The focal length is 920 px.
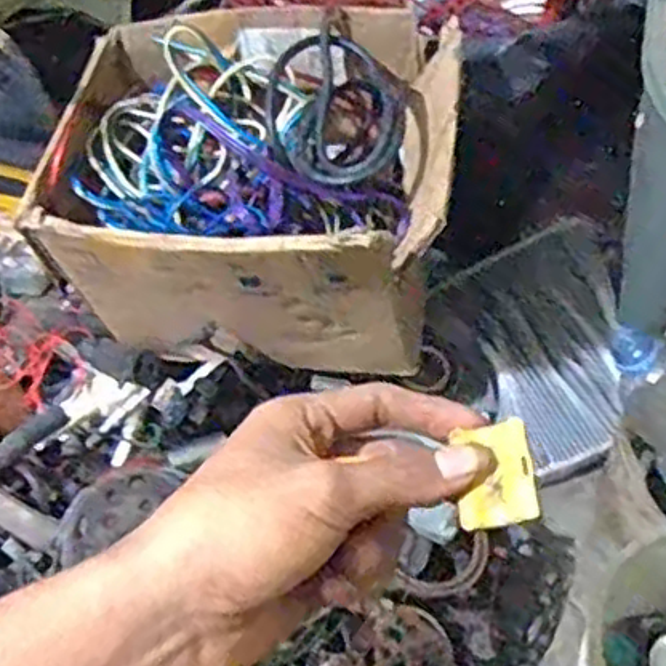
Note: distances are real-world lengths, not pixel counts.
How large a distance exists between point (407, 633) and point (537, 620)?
12.3 centimetres

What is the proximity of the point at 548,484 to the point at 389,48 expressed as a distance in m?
0.40

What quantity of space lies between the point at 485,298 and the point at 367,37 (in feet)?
0.88

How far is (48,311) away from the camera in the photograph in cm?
85.8

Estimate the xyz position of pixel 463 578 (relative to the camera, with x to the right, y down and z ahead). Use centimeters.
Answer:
(9.5, 17.8, 70.2)

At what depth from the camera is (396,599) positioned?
685 millimetres

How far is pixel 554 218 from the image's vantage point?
33.18 inches

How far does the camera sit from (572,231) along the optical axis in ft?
2.77

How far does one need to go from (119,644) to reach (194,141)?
47.3 centimetres

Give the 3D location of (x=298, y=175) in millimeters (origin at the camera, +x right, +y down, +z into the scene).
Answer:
(-26, -122, 700)

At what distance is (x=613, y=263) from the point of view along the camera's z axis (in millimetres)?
843

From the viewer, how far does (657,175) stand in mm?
795

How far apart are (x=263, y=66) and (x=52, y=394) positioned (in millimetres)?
346

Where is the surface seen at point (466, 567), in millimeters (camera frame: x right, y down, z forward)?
(98, 170, 702)

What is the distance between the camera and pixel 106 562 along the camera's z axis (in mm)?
316

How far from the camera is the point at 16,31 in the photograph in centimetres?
78.7

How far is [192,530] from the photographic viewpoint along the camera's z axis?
0.31 metres
